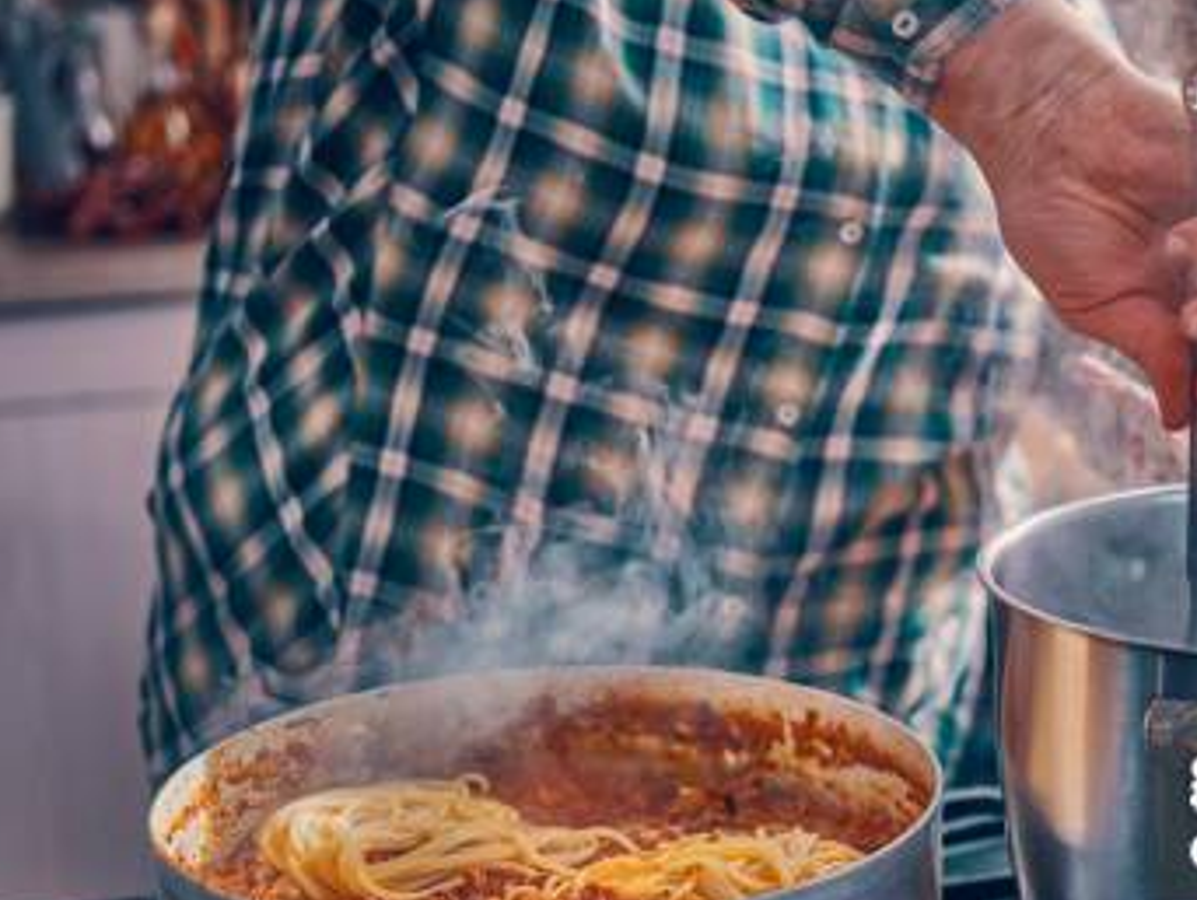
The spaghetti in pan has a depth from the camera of 1.52 m.
